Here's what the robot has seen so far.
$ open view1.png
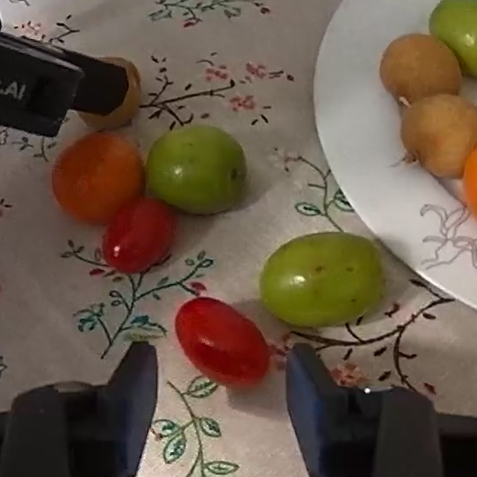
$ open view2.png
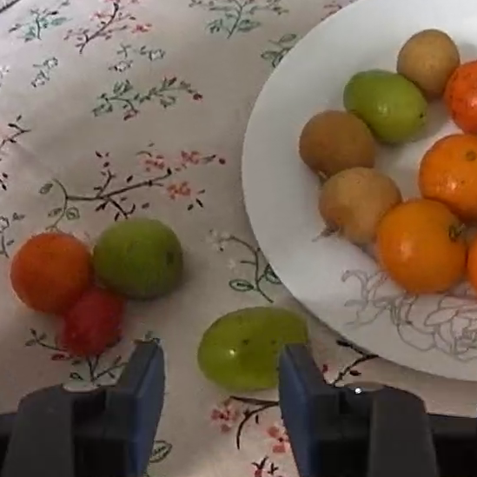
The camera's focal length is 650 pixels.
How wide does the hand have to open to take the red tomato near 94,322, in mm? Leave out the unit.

21

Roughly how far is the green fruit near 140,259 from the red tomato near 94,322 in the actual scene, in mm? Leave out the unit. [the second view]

28

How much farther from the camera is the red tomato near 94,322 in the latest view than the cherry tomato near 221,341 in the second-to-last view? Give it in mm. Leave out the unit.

48

